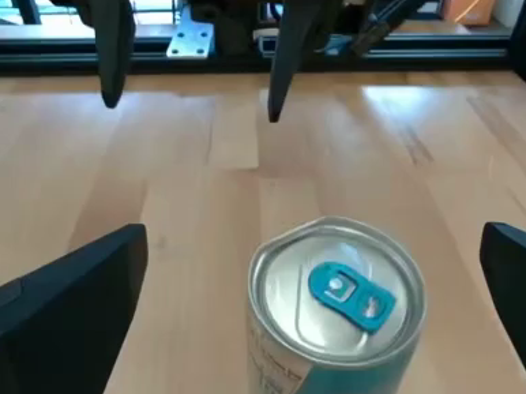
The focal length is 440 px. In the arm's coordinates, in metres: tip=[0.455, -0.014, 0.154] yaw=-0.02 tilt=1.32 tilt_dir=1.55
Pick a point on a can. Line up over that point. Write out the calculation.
Can: pixel (335, 291)
Spot straight below the gripper: (297, 309)
Error right in the image ≈ 0.011 m
Error up in the image ≈ 0.005 m
Image right, in the arm's axes = (cos(yaw), sin(yaw)) = (cos(-0.02), sin(-0.02)) = (1.000, -0.020)
Image up, in the arm's axes = (-sin(yaw), cos(yaw)) = (0.020, 1.000)
Move = error right × image right + error up × image up = 0.011 × (1.000, -0.020) + 0.005 × (0.020, 1.000) = (0.011, 0.005) m
Target = tip + move = (0.455, -0.014) + (0.011, 0.005) = (0.466, -0.009) m
Length of the move = √(0.011² + 0.005²) = 0.012 m
Already lined up (within 0.02 m)? 0.012 < 0.02, so yes
